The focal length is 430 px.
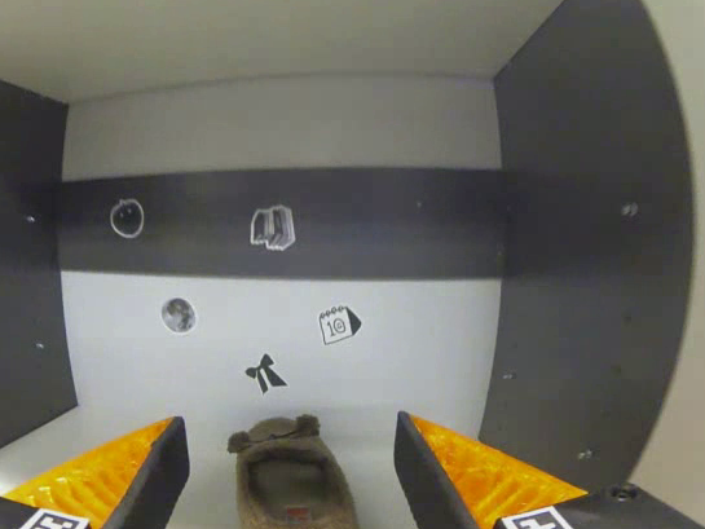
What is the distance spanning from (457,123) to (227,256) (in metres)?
0.287

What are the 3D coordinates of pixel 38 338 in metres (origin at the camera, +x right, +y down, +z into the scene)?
(-0.347, 0.099, 0.354)

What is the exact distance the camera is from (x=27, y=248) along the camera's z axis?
13.40 inches

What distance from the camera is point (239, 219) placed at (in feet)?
1.321

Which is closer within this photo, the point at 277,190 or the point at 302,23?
the point at 302,23

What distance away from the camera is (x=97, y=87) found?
349 mm

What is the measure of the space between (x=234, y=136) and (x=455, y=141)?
0.231 metres

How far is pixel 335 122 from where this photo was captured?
39.8 centimetres

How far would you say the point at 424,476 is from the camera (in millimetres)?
112

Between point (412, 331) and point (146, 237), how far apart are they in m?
0.303

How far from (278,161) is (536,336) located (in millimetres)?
308

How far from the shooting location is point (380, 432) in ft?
1.356

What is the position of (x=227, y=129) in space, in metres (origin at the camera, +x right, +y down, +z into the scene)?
(-0.129, -0.162, 0.397)

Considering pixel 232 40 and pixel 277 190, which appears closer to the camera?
pixel 232 40

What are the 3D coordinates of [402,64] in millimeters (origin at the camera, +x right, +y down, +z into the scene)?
(57, -223, 362)

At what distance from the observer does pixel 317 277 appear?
407mm

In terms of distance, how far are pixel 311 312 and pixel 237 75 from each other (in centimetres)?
29.1

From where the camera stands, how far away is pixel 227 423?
1.359 ft

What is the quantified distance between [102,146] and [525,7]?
0.456 metres

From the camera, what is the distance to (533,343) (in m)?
0.319
